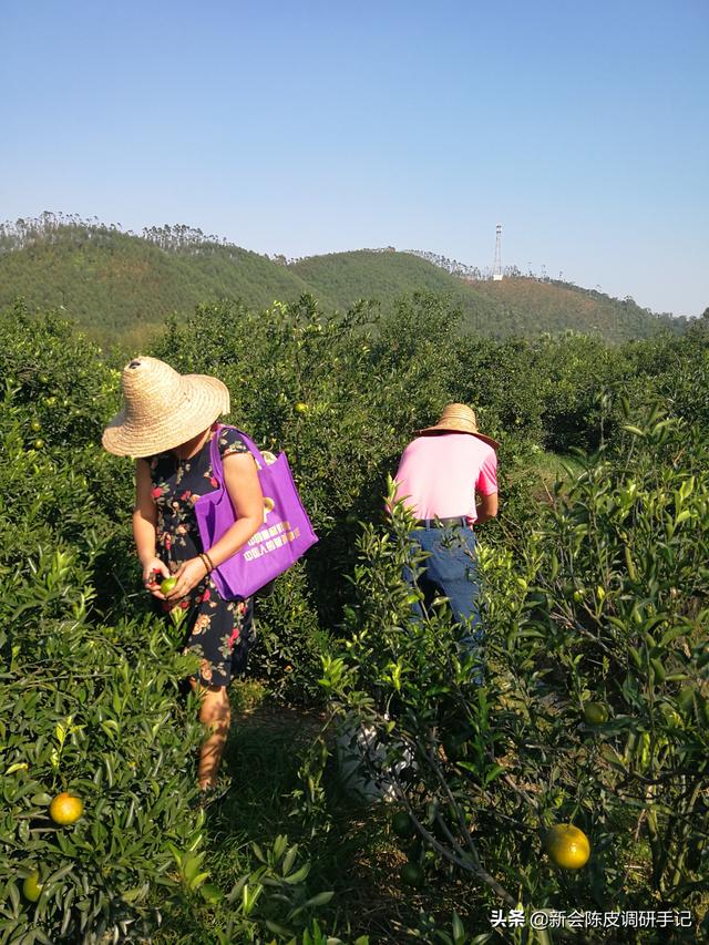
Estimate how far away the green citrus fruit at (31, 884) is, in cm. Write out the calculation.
Edges: (33, 871), (33, 902)
Actual span ≈ 6.5 cm
Span in pixels = 902 − 871 = 31 px
Focal length ≈ 680 px
Depth = focal length × actual span ÷ span in pixels = 680 × 6.5 ÷ 31 = 142.6 cm
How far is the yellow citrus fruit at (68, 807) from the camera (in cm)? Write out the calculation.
Edges: (48, 809), (83, 809)
Actual span ≈ 7.5 cm
Span in pixels = 83 − 48 = 35 px
Depth = focal length × actual span ÷ span in pixels = 680 × 7.5 ÷ 35 = 145.7 cm
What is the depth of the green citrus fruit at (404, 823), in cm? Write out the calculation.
Edges: (403, 811), (403, 839)
Actual span ≈ 7.4 cm
Span in pixels = 839 − 811 = 28 px
Depth = focal length × actual span ÷ span in pixels = 680 × 7.4 ÷ 28 = 179.7 cm
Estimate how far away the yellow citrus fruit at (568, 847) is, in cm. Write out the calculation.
Edges: (568, 823), (568, 870)
Actual span ≈ 8.7 cm
Span in pixels = 870 − 823 = 47 px
Depth = focal length × actual span ÷ span in pixels = 680 × 8.7 ÷ 47 = 125.9 cm
